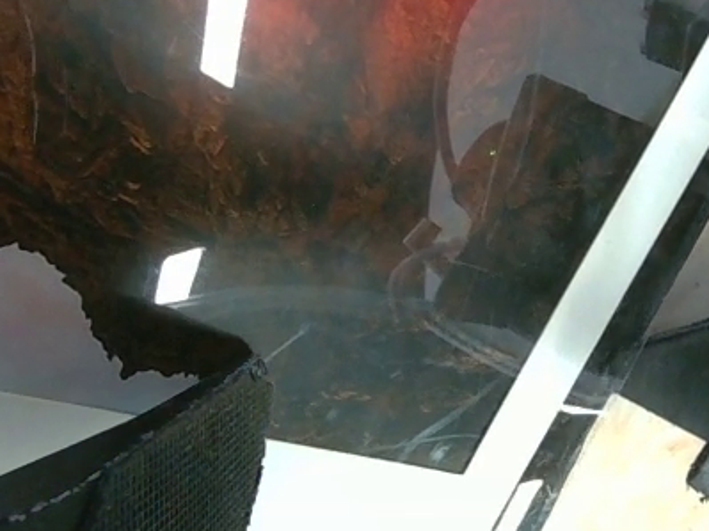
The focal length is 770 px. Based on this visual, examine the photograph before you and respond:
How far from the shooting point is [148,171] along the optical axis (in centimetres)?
13.0

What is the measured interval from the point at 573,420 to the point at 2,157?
0.172m

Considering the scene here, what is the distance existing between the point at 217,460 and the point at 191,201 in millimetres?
43

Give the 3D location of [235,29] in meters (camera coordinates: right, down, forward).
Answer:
(-0.018, -0.038, 0.128)

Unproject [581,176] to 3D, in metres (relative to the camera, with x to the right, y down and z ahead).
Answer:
(0.057, -0.022, 0.187)

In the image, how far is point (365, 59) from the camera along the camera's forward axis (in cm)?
14.3

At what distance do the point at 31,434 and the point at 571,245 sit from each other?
128 millimetres

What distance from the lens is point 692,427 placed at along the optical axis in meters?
0.228

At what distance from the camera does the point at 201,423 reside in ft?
0.389

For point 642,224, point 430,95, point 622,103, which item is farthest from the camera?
point 642,224

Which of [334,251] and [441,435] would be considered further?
[441,435]

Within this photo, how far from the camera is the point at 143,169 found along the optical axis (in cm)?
13.0

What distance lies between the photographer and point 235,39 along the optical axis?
129mm

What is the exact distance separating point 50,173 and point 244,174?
3.0cm

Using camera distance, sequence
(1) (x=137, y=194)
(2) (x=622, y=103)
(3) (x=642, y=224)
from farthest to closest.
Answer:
1. (3) (x=642, y=224)
2. (2) (x=622, y=103)
3. (1) (x=137, y=194)

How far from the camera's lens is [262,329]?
15.3 cm

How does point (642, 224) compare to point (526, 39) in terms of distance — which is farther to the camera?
point (642, 224)

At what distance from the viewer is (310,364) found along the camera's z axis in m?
0.163

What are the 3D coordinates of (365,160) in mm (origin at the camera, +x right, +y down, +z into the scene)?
(3, -20, 151)

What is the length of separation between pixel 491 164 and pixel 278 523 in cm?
9.3

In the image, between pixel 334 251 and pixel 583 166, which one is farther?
pixel 583 166

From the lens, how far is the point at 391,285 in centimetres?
16.7

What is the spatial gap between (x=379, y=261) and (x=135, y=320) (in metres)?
0.049
